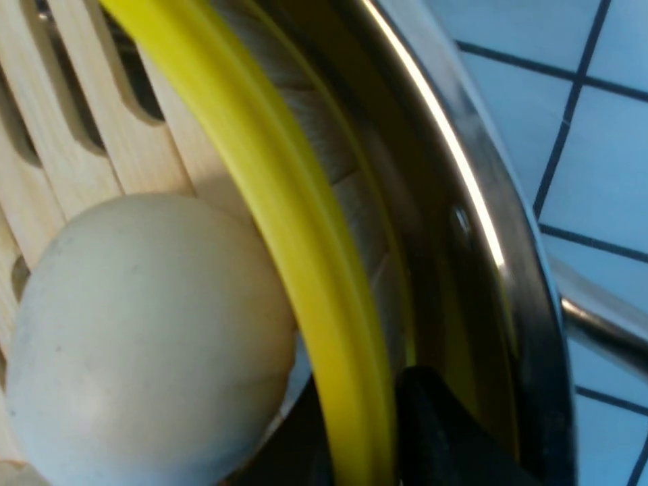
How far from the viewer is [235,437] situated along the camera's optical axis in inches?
3.80

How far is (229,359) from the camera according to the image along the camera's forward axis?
95 millimetres

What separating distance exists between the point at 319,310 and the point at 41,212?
0.237 ft

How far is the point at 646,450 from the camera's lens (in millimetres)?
161

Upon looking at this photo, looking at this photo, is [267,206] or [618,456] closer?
[267,206]

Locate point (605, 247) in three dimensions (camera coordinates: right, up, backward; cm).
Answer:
(7.4, -0.1, -15.8)

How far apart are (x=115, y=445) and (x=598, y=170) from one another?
12.9 cm

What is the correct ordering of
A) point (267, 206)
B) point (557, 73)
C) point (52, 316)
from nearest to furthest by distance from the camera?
point (267, 206)
point (52, 316)
point (557, 73)

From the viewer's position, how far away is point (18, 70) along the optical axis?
4.53 inches

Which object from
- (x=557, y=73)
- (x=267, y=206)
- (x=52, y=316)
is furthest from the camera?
(x=557, y=73)

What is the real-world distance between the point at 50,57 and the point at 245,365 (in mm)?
67

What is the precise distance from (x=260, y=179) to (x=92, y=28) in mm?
55

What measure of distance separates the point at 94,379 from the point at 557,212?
4.70 inches

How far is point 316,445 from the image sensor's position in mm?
84

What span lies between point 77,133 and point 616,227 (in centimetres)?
12.9

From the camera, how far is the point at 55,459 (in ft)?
0.32

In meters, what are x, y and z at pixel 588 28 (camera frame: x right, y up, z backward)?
(0.066, 0.054, -0.153)

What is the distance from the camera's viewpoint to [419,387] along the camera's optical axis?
102 millimetres

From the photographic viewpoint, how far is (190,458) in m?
0.09

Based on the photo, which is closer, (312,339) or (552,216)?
(312,339)

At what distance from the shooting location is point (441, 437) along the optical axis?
0.283 ft

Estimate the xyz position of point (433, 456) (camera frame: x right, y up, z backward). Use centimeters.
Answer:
(1.5, -3.0, -8.4)
